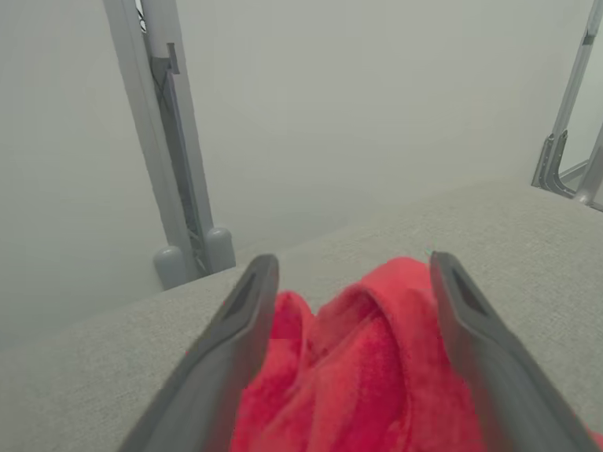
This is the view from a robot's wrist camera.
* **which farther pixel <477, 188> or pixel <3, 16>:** pixel <477, 188>
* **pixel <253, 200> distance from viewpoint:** 63.8 cm
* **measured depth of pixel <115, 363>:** 25.4 cm
